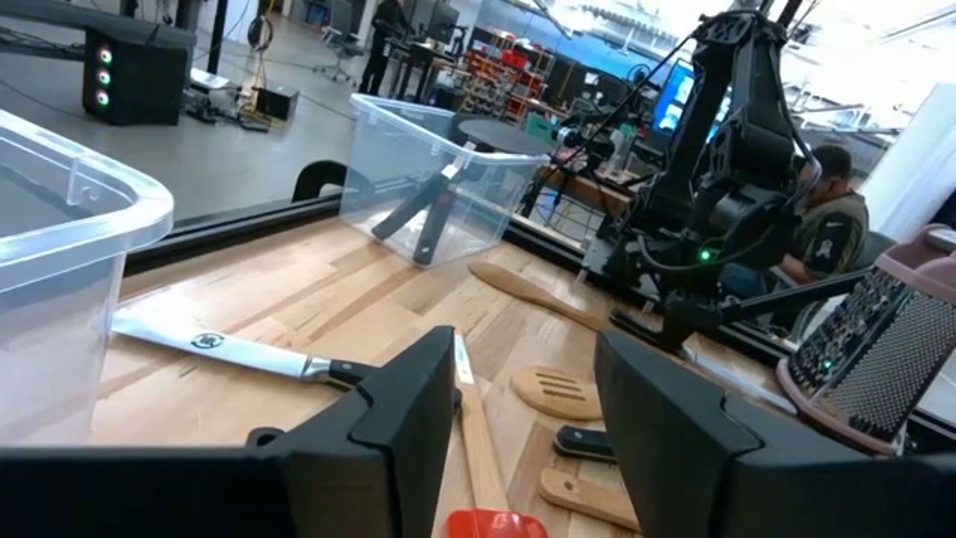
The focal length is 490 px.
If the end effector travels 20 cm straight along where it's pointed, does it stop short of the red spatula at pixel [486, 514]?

No.

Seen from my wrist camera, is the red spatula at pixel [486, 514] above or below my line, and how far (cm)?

16.8 cm down.

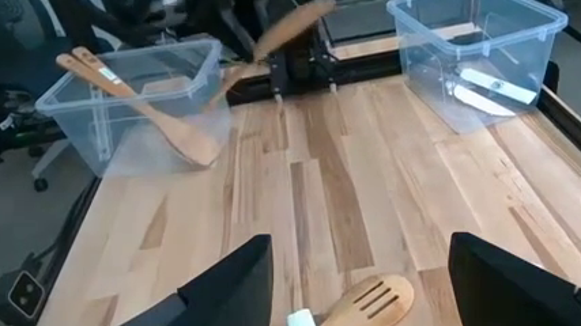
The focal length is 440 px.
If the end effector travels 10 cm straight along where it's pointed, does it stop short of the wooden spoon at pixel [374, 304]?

Yes.

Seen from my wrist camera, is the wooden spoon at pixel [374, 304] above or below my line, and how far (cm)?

23.4 cm down.

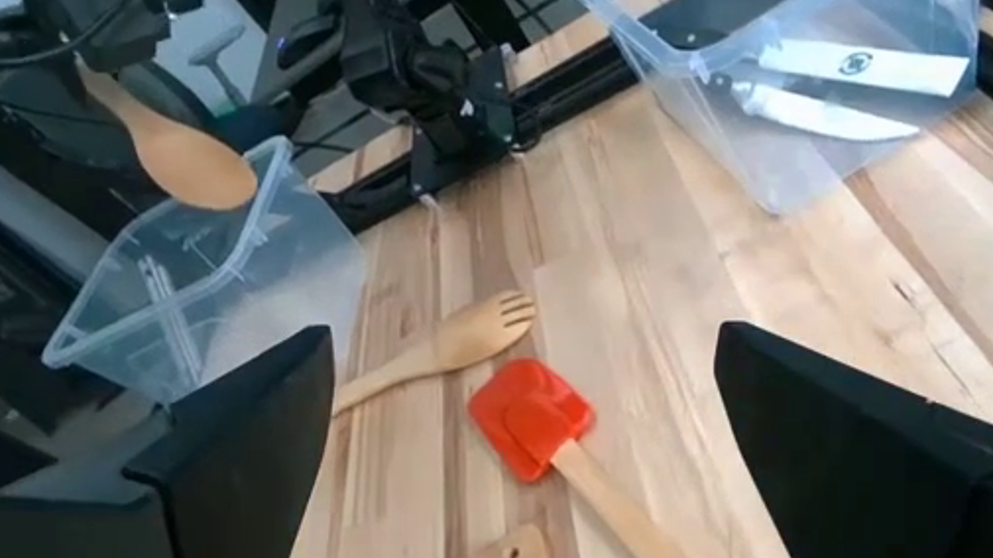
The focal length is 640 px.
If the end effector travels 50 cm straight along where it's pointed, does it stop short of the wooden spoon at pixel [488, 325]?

No.

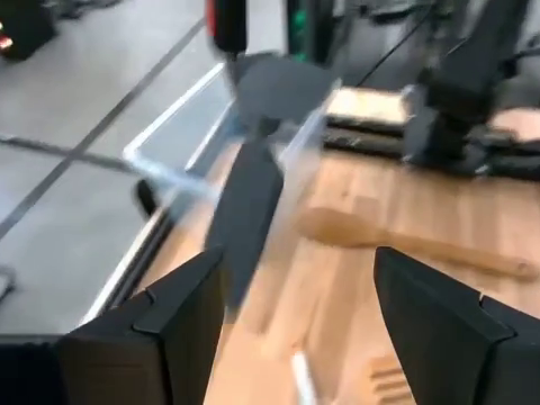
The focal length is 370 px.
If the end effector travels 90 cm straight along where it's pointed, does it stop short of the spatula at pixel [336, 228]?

No.

